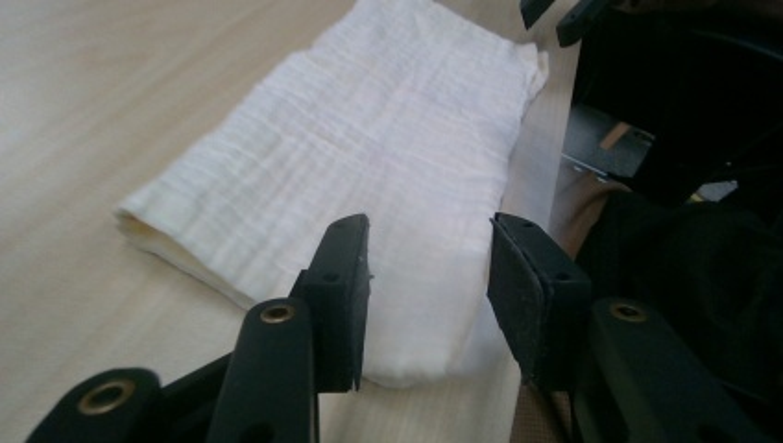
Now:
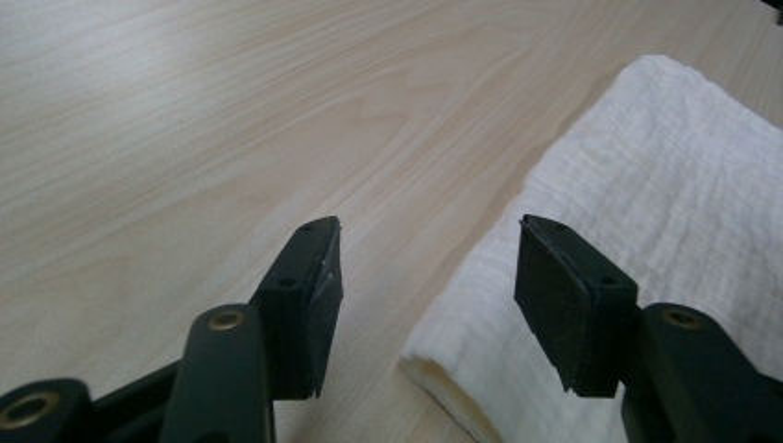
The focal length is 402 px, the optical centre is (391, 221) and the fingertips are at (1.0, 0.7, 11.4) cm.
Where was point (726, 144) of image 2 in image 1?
[450, 47]
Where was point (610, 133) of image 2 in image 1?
[333, 43]
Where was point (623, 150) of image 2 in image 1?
[345, 54]
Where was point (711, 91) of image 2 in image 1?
[438, 10]
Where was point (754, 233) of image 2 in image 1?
[463, 104]
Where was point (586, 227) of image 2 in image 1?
[305, 112]
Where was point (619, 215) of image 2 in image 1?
[340, 102]
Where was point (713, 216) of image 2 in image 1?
[429, 96]
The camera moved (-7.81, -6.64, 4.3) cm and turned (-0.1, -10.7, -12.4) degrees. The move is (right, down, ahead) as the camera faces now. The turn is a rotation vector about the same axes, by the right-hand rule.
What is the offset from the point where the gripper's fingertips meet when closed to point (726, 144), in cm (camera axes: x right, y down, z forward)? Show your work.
Same point in image 1: (450, 47)
Lens distortion: small
Corrected for the turn = (450, 47) rotated by (0.1, 10.7, 12.4) degrees = (568, 63)
Parallax in x = 568 − 726 = -158 px
Pixels from centre = 568 − 391 = 177 px
Depth = (focal length × move right − pixels from centre × move ahead) / parallax = (402 × (-7.81) − 177 × 4.3) / (-158) = (-3139.62 − 761.1) / (-158) = -3900.72 / (-158) = 24.7 cm
Right of the camera ≈ 20.8 cm
Down from the camera ≈ -4.8 cm
Offset = (right, down, depth) − fingertips = (20.8, -4.8, 24.7) − (1.0, 0.7, 11.4) = (19.8, -5.5, 13.3) cm
Between the fingers? no
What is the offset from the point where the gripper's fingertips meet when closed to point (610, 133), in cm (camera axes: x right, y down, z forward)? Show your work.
Same point in image 1: (333, 43)
Lens distortion: small
Corrected for the turn = (333, 43) rotated by (0.1, 10.7, 12.4) degrees = (447, 42)
Parallax in x = 447 − 610 = -163 px
Pixels from centre = 447 − 391 = 56 px
Depth = (focal length × move right − pixels from centre × move ahead) / parallax = (402 × (-7.81) − 56 × 4.3) / (-163) = (-3139.62 − 240.8) / (-163) = -3380.42 / (-163) = 20.7 cm
Right of the camera = (x − centre x) × depth / focal length = (610 − 391) × 20.7 / 402 = 11.3 cm
Down from the camera = (y − centre y) × depth / focal length = (133 − 221) × 20.7 / 402 = -4.5 cm
Offset = (right, down, depth) − fingertips = (11.3, -4.5, 20.7) − (1.0, 0.7, 11.4) = (10.3, -5.2, 9.3) cm
Between the fingers? no
